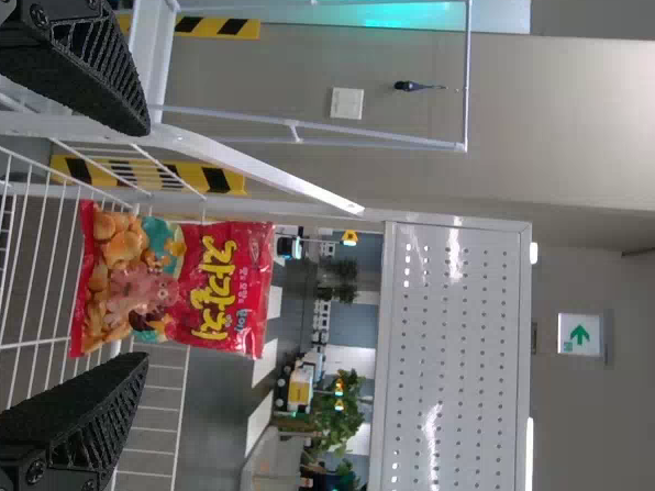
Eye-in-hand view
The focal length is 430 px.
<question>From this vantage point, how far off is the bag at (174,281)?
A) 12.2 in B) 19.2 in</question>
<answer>B</answer>
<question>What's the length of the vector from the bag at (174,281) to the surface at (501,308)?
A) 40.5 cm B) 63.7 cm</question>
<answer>A</answer>
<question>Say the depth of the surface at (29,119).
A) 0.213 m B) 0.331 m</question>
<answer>B</answer>
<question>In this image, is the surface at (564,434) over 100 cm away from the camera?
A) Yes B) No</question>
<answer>A</answer>
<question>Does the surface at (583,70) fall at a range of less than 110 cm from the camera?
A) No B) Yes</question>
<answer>A</answer>
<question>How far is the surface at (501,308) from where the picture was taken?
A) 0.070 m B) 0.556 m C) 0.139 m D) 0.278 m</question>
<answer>B</answer>
